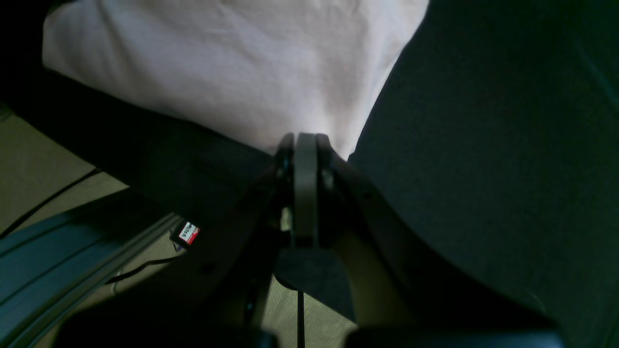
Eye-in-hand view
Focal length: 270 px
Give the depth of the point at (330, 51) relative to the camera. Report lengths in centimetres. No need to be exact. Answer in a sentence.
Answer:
Seen from the camera, the point at (330, 51) lies at a depth of 18 cm.
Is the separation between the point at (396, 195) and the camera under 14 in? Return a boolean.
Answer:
true
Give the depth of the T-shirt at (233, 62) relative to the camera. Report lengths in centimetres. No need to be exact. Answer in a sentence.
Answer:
The depth of the T-shirt at (233, 62) is 17 cm.
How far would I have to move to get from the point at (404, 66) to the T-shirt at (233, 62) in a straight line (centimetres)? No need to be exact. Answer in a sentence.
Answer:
A string stretched from the point at (404, 66) to the T-shirt at (233, 62) would measure 12 cm.
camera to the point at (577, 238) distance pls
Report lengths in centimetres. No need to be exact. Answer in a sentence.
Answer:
The point at (577, 238) appears at a camera distance of 23 cm.
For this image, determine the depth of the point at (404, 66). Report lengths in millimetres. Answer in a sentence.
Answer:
Along the camera's viewing axis, the point at (404, 66) is 192 mm out.
